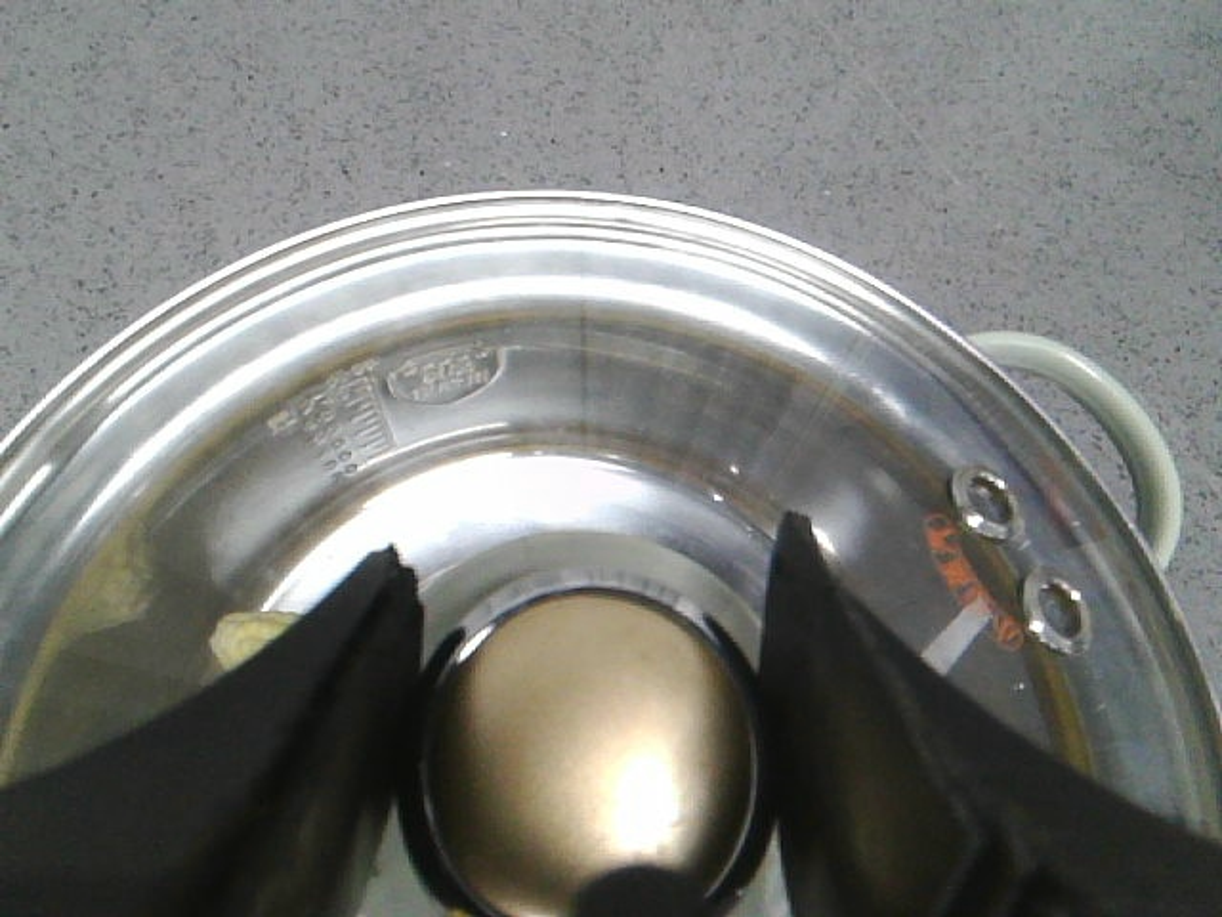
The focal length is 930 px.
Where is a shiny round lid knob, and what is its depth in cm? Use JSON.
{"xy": [583, 746], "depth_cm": 10.0}
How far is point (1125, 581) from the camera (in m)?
0.184
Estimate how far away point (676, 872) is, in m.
0.097
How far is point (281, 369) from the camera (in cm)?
19.2
